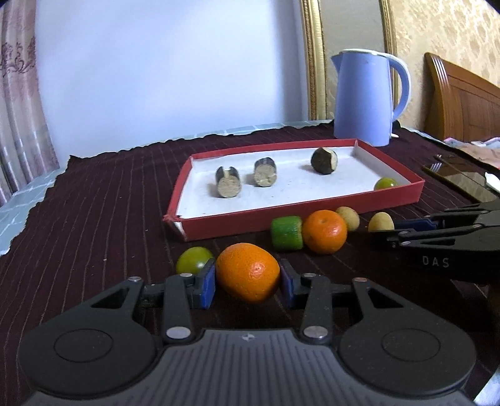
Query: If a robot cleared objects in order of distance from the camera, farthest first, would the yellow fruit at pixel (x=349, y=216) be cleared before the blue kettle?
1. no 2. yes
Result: 1
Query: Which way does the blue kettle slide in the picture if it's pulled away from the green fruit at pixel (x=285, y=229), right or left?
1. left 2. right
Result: 2
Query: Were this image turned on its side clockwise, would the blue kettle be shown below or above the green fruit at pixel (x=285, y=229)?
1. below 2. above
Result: 1
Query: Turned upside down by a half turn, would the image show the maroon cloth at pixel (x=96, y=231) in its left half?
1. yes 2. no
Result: 2
